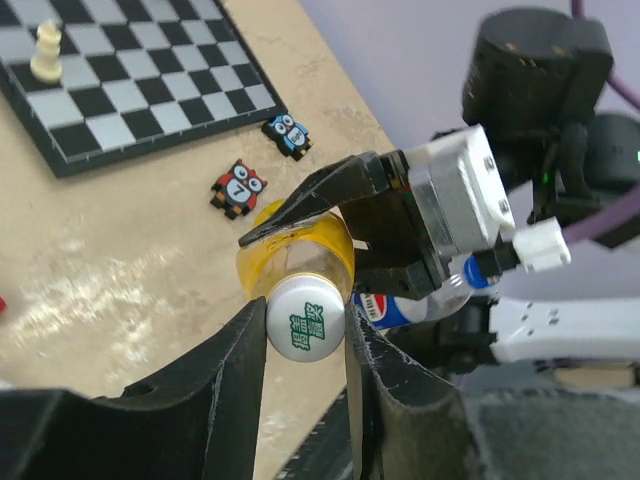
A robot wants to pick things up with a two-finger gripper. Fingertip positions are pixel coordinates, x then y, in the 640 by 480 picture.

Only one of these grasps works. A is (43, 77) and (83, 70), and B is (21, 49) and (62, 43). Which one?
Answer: B

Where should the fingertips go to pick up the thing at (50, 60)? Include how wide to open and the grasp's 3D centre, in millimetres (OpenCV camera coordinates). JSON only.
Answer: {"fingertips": [[16, 40], [77, 64]], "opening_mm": 46, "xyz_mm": [-260, -177, 360]}

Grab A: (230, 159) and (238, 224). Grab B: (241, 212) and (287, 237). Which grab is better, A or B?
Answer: A

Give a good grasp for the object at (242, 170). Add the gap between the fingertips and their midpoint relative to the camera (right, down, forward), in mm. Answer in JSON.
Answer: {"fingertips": [[212, 171], [259, 211]], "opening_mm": 75, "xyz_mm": [-113, -64, 488]}

